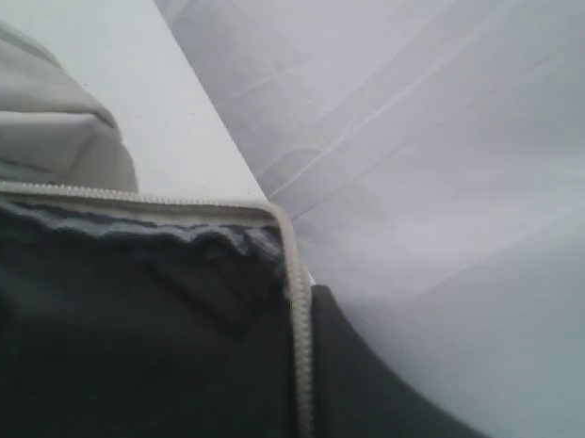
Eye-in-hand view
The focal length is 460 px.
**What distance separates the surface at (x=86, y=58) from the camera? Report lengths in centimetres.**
49.3

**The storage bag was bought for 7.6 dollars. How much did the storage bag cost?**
The storage bag cost 7.6 dollars.

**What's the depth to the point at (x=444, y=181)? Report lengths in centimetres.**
56.2

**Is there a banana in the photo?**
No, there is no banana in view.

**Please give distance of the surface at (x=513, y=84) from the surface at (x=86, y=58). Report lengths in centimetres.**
46.0

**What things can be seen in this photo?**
A dark item with a pale edge, whitish sheets, a plain white surface

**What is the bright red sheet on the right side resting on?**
The sheet on the right is whitish, not red.

